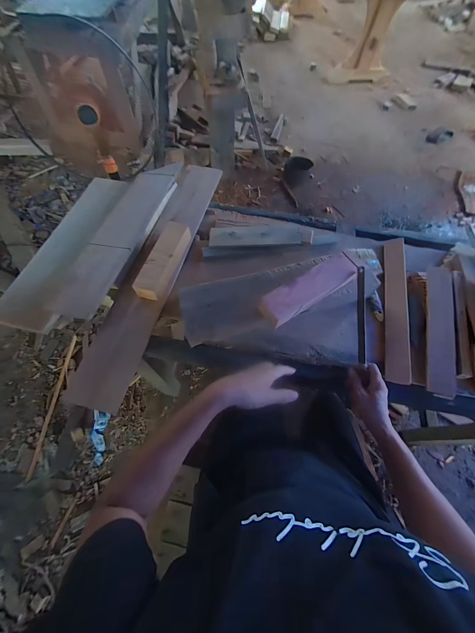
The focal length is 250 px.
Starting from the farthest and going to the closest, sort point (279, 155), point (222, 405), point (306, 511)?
point (279, 155) > point (222, 405) > point (306, 511)

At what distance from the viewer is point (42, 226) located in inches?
65.46

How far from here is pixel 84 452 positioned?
3.645 ft

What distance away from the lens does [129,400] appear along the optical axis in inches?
46.10

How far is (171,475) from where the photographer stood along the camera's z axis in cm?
35.3

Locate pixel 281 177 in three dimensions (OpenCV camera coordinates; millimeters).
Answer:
(331, -1039, 1870)

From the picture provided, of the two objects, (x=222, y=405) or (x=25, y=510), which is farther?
(x=25, y=510)

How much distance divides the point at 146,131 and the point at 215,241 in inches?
75.78

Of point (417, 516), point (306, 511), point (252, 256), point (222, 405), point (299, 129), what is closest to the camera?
point (306, 511)

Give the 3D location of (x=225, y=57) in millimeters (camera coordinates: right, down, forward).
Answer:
(-61, -1282, 1227)

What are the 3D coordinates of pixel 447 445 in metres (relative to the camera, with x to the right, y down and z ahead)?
(0.911, 0.560, 1.110)

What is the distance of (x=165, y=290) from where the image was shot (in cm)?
62.5

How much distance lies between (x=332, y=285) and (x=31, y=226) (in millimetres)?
1960

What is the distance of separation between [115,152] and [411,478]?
81.12 inches

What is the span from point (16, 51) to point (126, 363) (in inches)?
93.31

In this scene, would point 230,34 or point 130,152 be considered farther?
point 130,152

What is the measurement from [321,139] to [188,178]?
1.950 meters

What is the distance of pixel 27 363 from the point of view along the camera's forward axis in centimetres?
129.9

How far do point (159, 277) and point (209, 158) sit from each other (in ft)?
5.150

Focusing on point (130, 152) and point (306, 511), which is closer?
point (306, 511)

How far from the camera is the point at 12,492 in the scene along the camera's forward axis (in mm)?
1078

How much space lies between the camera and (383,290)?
0.653 m

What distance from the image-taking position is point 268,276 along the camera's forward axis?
57.3 centimetres
